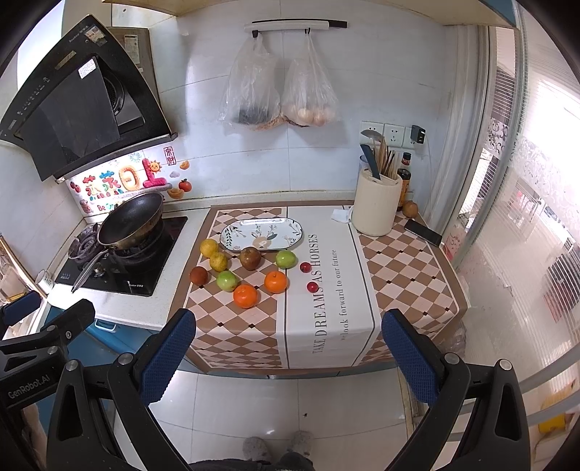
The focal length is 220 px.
Query: Which object lies further away from the lens, the spot at pixel 203,213 or the spot at pixel 281,300?
Result: The spot at pixel 203,213.
Query: depth from camera for the spot at pixel 231,194
Result: 0.914 meters.
Query: Is the spot at pixel 402,195 further back in the scene than the spot at pixel 460,288? (Y/N)
Result: Y.
